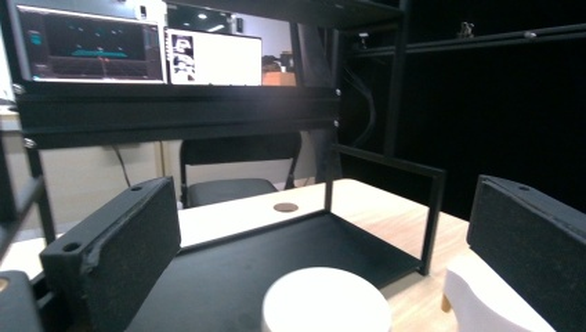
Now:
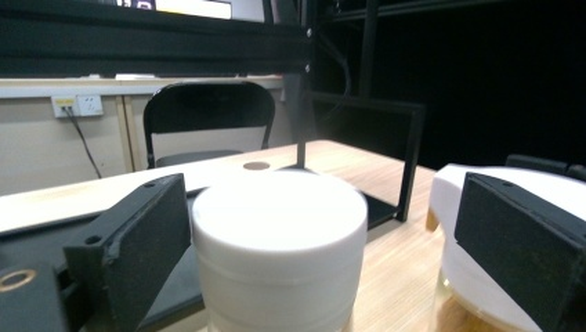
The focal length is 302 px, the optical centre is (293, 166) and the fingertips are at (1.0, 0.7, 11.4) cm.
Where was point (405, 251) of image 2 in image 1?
[427, 307]
